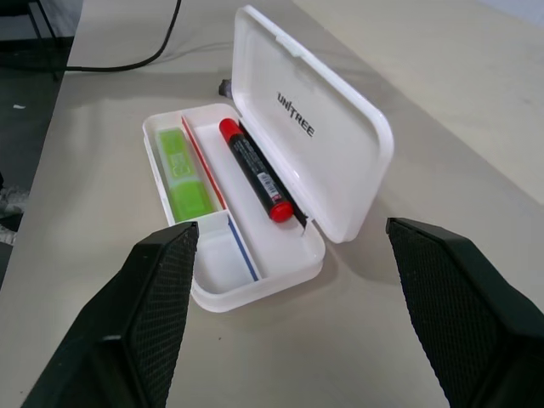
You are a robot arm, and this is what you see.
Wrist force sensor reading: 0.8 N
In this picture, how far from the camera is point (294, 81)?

I'd say 22.0 cm.

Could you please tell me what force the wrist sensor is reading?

0.8 N

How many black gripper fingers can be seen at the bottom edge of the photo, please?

There are two black gripper fingers in view.

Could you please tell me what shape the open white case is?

The case is rectangular with rounded corners.

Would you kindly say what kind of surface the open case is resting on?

It is resting on a plain, light greyish-beige tabletop.

